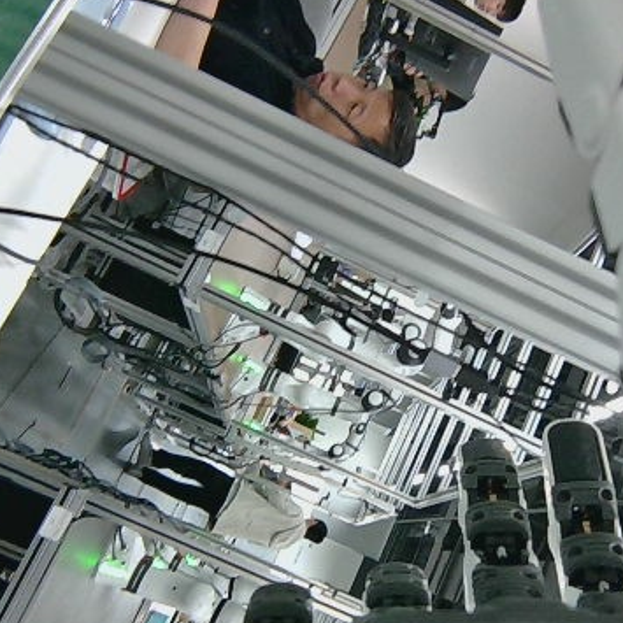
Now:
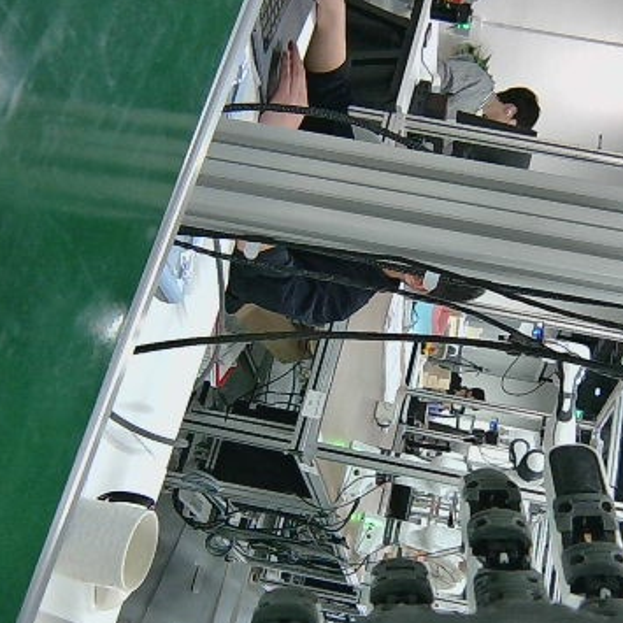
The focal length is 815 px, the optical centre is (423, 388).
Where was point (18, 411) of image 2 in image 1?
out of view
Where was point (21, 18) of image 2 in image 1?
out of view
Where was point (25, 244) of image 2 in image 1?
out of view
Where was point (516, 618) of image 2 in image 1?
on the gripper
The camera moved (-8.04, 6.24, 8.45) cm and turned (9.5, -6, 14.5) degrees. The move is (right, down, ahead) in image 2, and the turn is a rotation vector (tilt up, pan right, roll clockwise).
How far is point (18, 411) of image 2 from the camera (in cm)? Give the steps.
In image 1: out of view, so can't triangulate
Estimated depth ≈ 21.6 cm
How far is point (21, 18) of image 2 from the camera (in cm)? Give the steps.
In image 1: out of view, so can't triangulate
Estimated depth ≈ 18.6 cm
